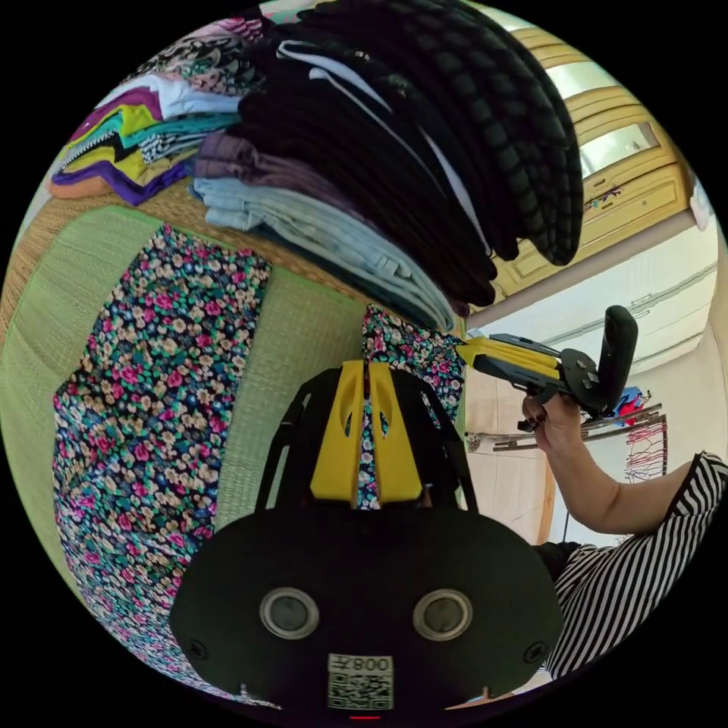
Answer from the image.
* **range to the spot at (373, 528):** 4.7 centimetres
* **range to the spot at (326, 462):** 7.1 centimetres
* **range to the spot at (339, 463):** 7.1 centimetres
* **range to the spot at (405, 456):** 7.3 centimetres
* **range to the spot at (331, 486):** 6.4 centimetres
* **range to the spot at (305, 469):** 6.8 centimetres
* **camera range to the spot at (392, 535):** 4.6 centimetres
